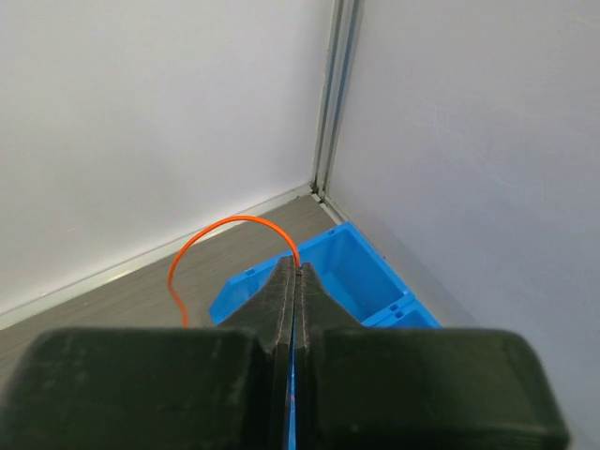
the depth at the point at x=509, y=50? 0.369 m
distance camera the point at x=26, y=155 0.424 m
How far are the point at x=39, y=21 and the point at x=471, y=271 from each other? 0.594 m
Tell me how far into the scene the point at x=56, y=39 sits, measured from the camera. 0.366 m
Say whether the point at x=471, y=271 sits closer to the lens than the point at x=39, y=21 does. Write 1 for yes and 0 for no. 0
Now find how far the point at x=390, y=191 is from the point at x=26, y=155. 0.510 m
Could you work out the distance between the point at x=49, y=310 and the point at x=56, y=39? 0.397 m
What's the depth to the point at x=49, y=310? 0.557 m
